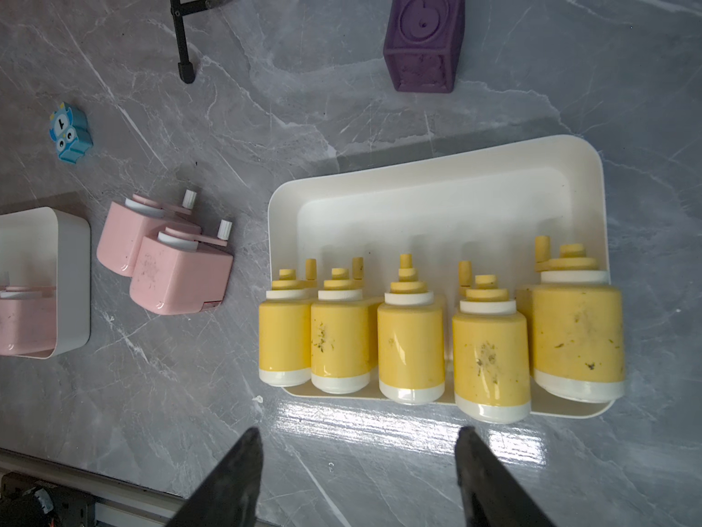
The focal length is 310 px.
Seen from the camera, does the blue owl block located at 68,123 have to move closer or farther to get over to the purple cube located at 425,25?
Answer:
closer
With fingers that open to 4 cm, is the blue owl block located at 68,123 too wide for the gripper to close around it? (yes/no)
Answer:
yes
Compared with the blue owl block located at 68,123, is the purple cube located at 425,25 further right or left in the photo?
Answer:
right
